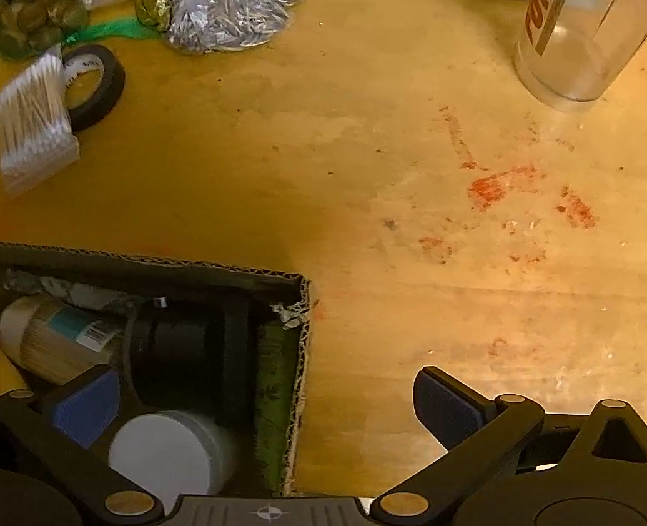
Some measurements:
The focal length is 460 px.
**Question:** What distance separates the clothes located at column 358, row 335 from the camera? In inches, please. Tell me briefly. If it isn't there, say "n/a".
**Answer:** n/a

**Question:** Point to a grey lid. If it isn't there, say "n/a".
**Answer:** column 161, row 456

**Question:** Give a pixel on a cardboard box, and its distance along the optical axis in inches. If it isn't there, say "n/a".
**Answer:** column 123, row 267, 8.6 inches

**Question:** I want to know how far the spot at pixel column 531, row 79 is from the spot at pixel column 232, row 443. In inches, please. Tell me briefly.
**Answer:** It comes to 11.6 inches.

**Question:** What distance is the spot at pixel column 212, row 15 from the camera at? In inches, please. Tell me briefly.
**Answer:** I'd say 11.6 inches.

